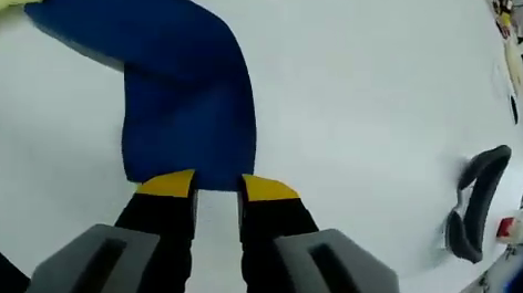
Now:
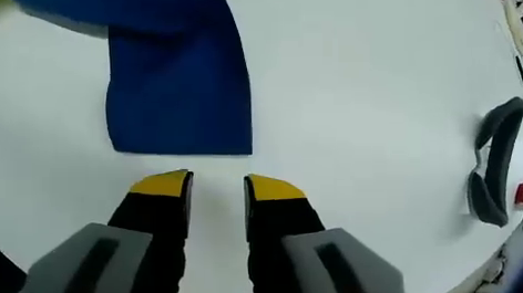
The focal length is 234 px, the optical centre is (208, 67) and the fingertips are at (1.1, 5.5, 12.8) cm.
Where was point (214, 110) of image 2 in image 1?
[221, 148]
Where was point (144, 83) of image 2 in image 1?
[159, 120]
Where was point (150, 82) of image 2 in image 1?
[163, 120]
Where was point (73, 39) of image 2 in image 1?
[87, 65]
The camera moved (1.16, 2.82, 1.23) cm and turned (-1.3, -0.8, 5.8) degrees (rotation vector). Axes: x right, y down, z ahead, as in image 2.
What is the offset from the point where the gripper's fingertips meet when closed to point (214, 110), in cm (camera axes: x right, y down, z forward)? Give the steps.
In image 1: (221, 148)
Lens distortion: too large to triangulate
Depth by eye ~ 15.3 cm
Right of the camera = (x - centre x) * depth / focal length = (214 - 208) * 15.3 / 234 = 0.4 cm
Down from the camera = (y - centre y) * depth / focal length = (110 - 67) * 15.3 / 234 = 2.8 cm
From the fingertips = (right, down, depth) - fingertips = (0.4, 2.8, 15.3) - (1.1, 5.5, 12.8) = (-0.7, -2.7, 2.5) cm
Between the fingers? no
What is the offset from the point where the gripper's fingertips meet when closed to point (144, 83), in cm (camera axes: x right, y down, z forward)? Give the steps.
In image 1: (159, 120)
Lens distortion: small
With the camera's turn undone = (159, 120) rotated by (1.3, 0.8, -5.8) degrees = (168, 119)
Disparity in y = 119 - 83 = 36 px
Pixels from centre = 119 - 67 = 52 px
Depth = (focal length * move down - pixels from centre * move ahead) / disparity = (234 * 2.82 - 52 * 1.23) / 36 = (659.88 - 63.96) / 36 = 595.92 / 36 = 16.6 cm
Right of the camera ~ -4.7 cm
Down from the camera ~ 1.2 cm
From the fingertips = (right, down, depth) - fingertips = (-4.7, 1.2, 16.6) - (1.1, 5.5, 12.8) = (-5.8, -4.3, 3.8) cm
Between the fingers? no
